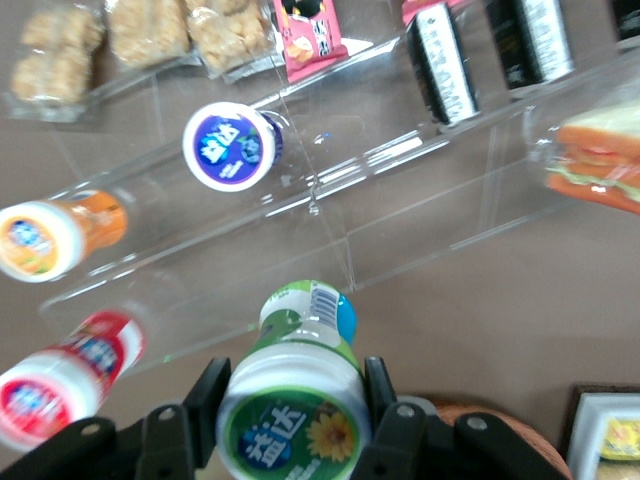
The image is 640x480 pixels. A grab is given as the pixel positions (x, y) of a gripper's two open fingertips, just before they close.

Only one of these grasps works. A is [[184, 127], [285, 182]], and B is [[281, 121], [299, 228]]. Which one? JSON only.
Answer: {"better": "A", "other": "finger_hits_object"}

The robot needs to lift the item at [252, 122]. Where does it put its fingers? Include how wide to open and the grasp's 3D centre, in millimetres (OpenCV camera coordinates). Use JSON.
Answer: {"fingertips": [[230, 88], [248, 200]], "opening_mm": 77, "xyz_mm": [-59, -65, 268]}

